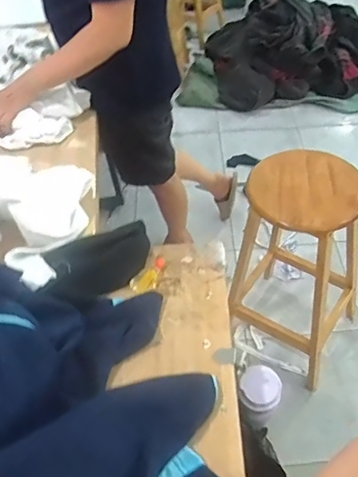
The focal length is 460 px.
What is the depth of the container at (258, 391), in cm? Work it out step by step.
Edges: (260, 364), (260, 412)
Actual span: about 7.2 cm
Span in pixels = 412 - 364 = 48 px
Distance from the camera = focal length * actual span / span in pixels = 460 * 7.2 / 48 = 69.0 cm
